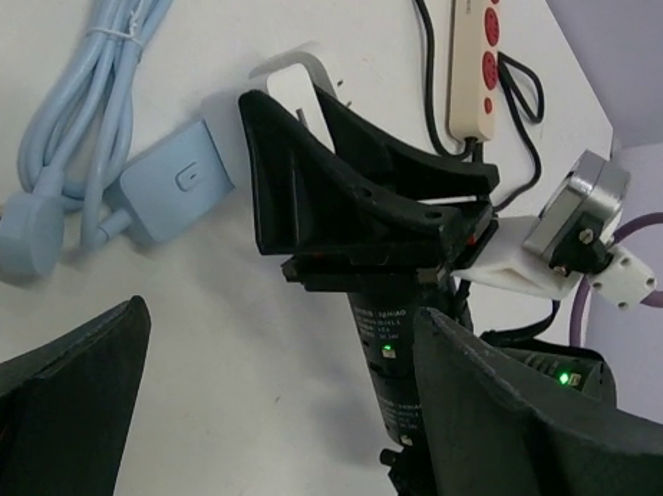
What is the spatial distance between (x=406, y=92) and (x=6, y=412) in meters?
0.465

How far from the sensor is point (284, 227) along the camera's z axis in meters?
0.285

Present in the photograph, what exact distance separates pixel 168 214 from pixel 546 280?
0.186 metres

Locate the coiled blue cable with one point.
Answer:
(104,91)

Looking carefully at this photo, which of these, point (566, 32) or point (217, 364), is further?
point (566, 32)

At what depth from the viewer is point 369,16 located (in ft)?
1.518

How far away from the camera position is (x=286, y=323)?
0.390m

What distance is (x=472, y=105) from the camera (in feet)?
1.745

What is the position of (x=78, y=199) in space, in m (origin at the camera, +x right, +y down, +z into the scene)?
(-0.124, -0.024, 0.269)

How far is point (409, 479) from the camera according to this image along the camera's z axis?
0.317 m

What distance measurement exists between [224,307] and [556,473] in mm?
299

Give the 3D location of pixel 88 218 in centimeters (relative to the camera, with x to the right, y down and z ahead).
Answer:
(-11.6, -1.4, 26.2)

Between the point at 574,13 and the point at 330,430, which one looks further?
the point at 574,13

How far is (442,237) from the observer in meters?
0.236

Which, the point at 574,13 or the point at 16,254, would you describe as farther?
the point at 574,13

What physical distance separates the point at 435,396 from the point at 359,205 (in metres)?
0.133

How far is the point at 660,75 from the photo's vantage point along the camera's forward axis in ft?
2.632

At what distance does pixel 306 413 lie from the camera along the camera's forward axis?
1.324ft
